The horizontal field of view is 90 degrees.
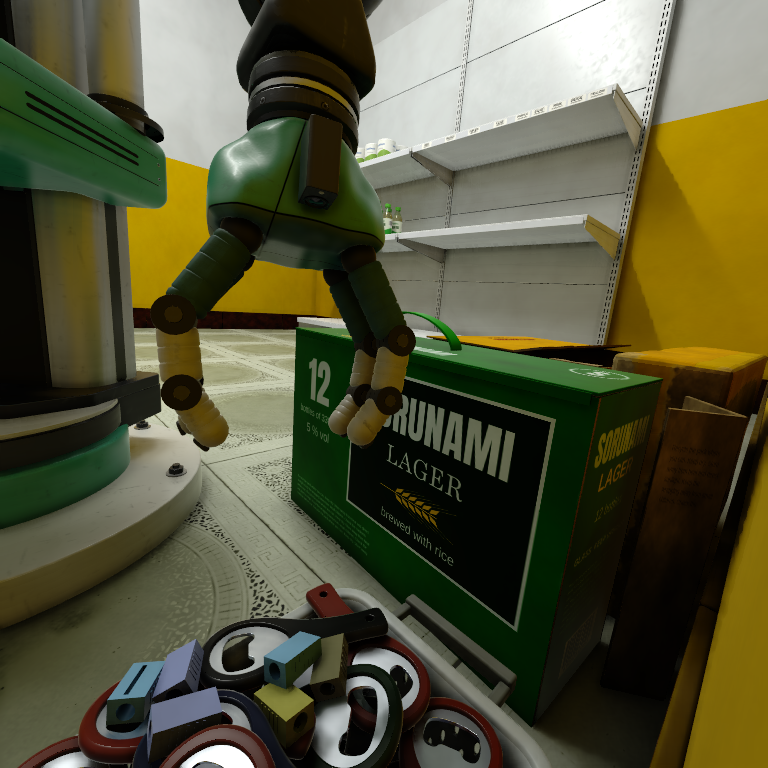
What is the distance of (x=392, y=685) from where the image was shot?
0.190 metres

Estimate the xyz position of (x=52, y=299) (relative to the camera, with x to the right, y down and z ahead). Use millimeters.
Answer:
(-407, -104, 464)

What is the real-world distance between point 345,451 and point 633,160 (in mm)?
1854

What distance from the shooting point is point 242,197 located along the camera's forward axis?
0.167m

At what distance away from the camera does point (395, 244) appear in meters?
2.260

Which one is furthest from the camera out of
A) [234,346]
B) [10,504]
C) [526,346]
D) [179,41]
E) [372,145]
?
[179,41]

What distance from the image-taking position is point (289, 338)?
102.84 inches

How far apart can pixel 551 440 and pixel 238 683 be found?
22.4cm

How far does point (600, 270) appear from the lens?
5.560 feet

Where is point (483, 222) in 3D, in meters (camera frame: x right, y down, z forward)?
(0.549, -0.891, 2.087)

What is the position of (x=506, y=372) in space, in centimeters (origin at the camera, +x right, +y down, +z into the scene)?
(8.8, -0.8, 27.2)

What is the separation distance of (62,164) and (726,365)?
2.007ft

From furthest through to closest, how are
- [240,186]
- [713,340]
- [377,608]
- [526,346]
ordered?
1. [713,340]
2. [526,346]
3. [377,608]
4. [240,186]

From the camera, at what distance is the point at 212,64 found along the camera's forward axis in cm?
248.8

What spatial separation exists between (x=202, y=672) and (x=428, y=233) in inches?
75.14

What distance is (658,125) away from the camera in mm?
1538

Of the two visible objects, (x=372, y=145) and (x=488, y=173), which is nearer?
(x=488, y=173)

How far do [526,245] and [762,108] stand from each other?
889 millimetres

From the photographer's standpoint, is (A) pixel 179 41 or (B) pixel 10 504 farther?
(A) pixel 179 41

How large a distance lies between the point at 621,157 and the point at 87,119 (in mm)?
1923

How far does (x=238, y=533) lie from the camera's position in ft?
1.549

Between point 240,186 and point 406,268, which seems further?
point 406,268

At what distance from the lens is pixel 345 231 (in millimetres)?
190
